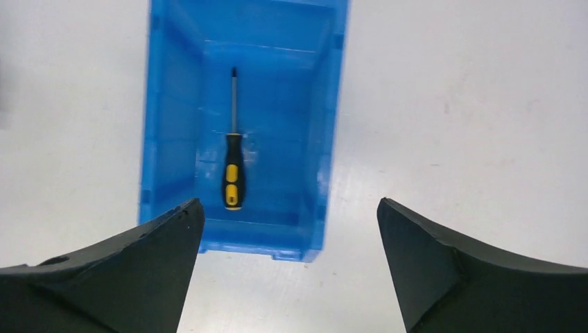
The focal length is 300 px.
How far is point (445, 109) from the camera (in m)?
0.349
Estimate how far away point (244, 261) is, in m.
0.360
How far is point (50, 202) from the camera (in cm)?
34.8
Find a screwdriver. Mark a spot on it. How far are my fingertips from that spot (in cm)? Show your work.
Where the fingertips would meet: at (291, 205), depth ~ 14.9 cm
Screwdriver: at (234, 177), depth ~ 32.5 cm
Forward = object depth - fingertip depth = 32.5 - 14.9 = 17.6 cm
Right of the fingertips ~ -6.4 cm
Down from the fingertips ~ -0.9 cm
Total distance = sqrt(forward**2 + right**2 + down**2) = sqrt(17.6**2 + (-6.4)**2 + (-0.9)**2) = 18.7 cm
